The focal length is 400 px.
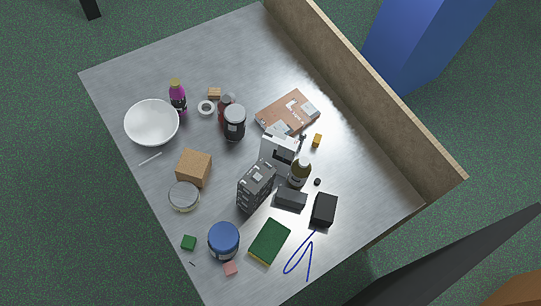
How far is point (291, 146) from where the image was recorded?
1.047 metres

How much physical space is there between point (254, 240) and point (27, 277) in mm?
1169

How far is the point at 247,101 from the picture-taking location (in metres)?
1.315

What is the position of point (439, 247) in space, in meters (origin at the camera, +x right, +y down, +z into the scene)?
(0.802, 0.447, 1.913)

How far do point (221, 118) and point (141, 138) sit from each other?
0.246 meters

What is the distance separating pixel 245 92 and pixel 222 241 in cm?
53.5

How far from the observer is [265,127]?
1.258m

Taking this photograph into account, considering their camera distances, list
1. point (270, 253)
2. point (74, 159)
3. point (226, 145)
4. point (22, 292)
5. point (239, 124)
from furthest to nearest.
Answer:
point (74, 159), point (22, 292), point (226, 145), point (239, 124), point (270, 253)

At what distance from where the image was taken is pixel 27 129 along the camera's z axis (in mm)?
1965

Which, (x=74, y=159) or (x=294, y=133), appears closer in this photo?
(x=294, y=133)

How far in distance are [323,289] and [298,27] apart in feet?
3.641

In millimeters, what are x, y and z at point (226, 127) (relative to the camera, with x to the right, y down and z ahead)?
(-128, -76, 1176)

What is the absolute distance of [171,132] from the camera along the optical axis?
47.99 inches

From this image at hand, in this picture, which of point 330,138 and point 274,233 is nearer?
point 274,233

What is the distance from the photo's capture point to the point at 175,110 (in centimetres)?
121.5

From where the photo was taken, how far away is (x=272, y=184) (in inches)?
43.37

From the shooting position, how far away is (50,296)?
1.648 m

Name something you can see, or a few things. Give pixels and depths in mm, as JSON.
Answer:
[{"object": "can", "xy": [234, 122], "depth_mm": 1138}, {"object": "block", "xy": [214, 93], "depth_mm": 1294}, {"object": "book", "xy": [288, 113], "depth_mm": 1276}]
